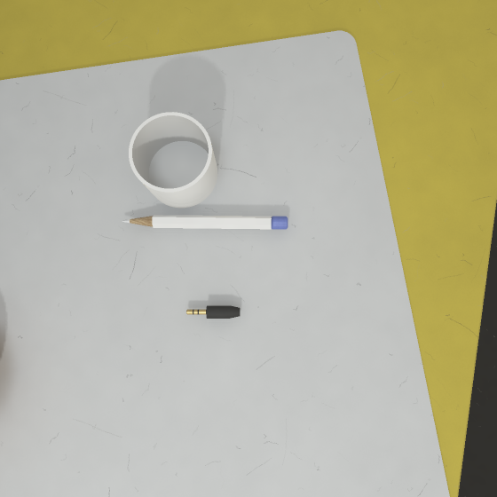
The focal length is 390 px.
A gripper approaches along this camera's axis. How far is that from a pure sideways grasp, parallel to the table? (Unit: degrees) 83 deg
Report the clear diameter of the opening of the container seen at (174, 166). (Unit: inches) 2 inches
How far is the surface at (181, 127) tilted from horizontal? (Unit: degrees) 90 deg
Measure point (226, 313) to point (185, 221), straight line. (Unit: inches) 3 inches
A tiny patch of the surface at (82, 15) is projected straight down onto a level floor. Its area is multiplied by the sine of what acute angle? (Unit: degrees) 90 deg
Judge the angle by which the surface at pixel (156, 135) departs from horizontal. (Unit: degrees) 90 deg
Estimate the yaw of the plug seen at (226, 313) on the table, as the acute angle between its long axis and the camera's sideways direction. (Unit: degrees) 0 deg
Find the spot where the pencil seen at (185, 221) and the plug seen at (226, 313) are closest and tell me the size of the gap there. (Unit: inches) 2 inches
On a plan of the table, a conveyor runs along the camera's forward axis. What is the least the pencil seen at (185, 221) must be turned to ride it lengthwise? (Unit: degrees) 87 deg
